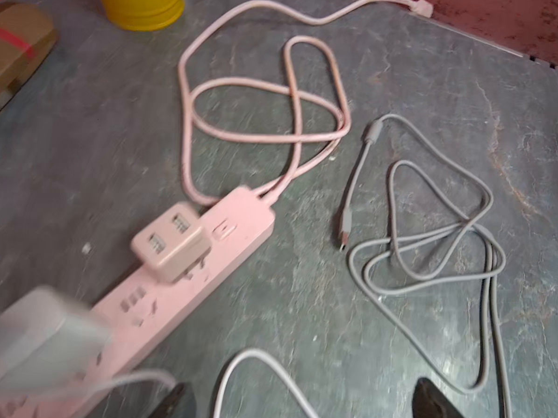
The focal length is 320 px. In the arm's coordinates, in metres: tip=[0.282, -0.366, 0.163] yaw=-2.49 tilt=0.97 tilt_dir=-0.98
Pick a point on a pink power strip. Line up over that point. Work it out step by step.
Pink power strip: at (129, 316)
Going straight down, the gripper lands at: (285, 396)
Error right in the picture ≈ -0.109 m
Error up in the picture ≈ 0.045 m
Picture right, in the arm's axes = (cos(yaw), sin(yaw)) = (cos(-2.49), sin(-2.49)) = (-0.795, -0.606)
Picture up, in the arm's axes = (-sin(yaw), cos(yaw)) = (0.606, -0.795)
Move = error right × picture right + error up × picture up = -0.109 × (-0.795, -0.606) + 0.045 × (0.606, -0.795) = (0.114, 0.030) m
Goal = tip + move = (0.282, -0.366) + (0.114, 0.030) = (0.396, -0.336) m
Length of the move = √(0.114² + 0.030²) = 0.118 m
Lined up already (within 0.02 m)? 0.118 ≥ 0.02, so no
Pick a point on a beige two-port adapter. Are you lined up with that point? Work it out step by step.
Beige two-port adapter: at (171, 241)
Going straight down, the gripper lands at: (285, 396)
Error right in the picture ≈ -0.075 m
Error up in the picture ≈ 0.080 m
Picture right, in the arm's axes = (cos(yaw), sin(yaw)) = (cos(-2.49), sin(-2.49)) = (-0.795, -0.606)
Picture up, in the arm's axes = (-sin(yaw), cos(yaw)) = (0.606, -0.795)
Move = error right × picture right + error up × picture up = -0.075 × (-0.795, -0.606) + 0.080 × (0.606, -0.795) = (0.108, -0.018) m
Goal = tip + move = (0.282, -0.366) + (0.108, -0.018) = (0.390, -0.384) m
Length of the move = √(0.108² + (-0.018)²) = 0.109 m
Lined up (within 0.02 m)? 0.109 ≥ 0.02, so no
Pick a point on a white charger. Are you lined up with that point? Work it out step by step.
White charger: at (27, 342)
Going straight down, the gripper lands at: (285, 396)
Error right in the picture ≈ -0.128 m
Error up in the picture ≈ 0.021 m
Picture right, in the arm's axes = (cos(yaw), sin(yaw)) = (cos(-2.49), sin(-2.49)) = (-0.795, -0.606)
Picture up, in the arm's axes = (-sin(yaw), cos(yaw)) = (0.606, -0.795)
Move = error right × picture right + error up × picture up = -0.128 × (-0.795, -0.606) + 0.021 × (0.606, -0.795) = (0.114, 0.061) m
Goal = tip + move = (0.282, -0.366) + (0.114, 0.061) = (0.396, -0.305) m
Length of the move = √(0.114² + 0.061²) = 0.129 m
Lined up (within 0.02 m)? 0.129 ≥ 0.02, so no
